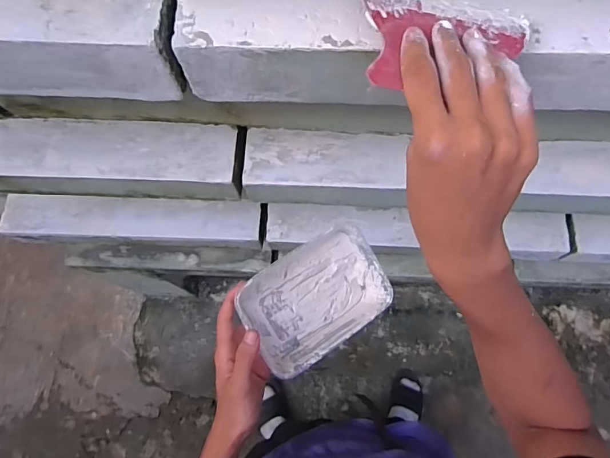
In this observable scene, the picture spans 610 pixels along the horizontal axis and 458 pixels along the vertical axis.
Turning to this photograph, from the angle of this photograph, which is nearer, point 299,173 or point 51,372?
point 299,173

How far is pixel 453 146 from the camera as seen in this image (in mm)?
240

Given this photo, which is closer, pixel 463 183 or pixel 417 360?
pixel 463 183

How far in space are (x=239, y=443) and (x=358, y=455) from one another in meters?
0.164

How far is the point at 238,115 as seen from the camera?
60.4cm

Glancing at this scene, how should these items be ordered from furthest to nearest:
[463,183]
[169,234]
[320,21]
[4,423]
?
[4,423]
[169,234]
[320,21]
[463,183]

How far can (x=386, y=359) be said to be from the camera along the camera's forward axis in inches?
60.26

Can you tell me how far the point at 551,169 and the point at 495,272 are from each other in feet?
1.240

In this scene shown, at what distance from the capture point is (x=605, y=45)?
322 mm

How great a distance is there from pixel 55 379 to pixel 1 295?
395 millimetres

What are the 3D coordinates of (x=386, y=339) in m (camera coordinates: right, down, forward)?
(0.293, 0.397, 1.544)

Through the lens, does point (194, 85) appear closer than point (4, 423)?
Yes

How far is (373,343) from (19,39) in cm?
139.6

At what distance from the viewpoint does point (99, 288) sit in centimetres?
165.8

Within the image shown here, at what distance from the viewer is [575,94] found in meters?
0.369

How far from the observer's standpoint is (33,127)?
64.4 centimetres

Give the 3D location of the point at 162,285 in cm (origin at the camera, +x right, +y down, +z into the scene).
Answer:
(-51.3, 20.3, 158.8)

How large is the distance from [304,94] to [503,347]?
269mm

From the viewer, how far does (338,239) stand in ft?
1.733

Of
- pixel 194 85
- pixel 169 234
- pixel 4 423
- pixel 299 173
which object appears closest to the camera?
pixel 194 85

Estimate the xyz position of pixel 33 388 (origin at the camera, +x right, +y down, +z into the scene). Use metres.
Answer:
(-0.938, 0.552, 1.546)

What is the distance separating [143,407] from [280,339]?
1.236 metres

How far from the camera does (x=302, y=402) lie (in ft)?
4.869
